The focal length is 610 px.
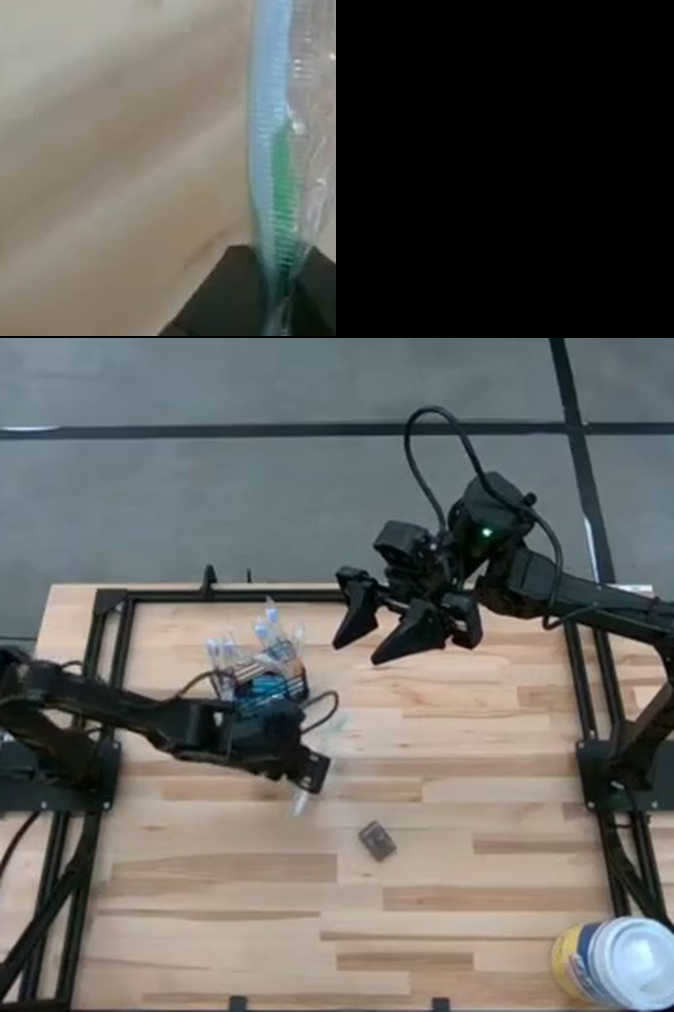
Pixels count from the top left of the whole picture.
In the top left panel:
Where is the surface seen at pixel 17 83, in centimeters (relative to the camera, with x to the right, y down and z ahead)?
(-4.5, -2.5, 18.7)

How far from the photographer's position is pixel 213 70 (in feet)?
0.715

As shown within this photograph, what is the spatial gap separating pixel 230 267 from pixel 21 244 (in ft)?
0.341

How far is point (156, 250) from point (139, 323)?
24 millimetres

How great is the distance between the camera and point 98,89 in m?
0.198

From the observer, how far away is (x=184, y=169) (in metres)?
0.210

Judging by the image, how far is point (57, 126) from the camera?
19.1cm

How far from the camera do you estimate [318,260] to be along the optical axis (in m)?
0.096

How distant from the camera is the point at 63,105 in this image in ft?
0.632

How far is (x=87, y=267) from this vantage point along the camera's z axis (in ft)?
0.630

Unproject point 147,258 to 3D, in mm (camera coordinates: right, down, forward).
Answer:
(-6, 29, 201)

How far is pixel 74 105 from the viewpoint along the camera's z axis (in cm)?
19.4
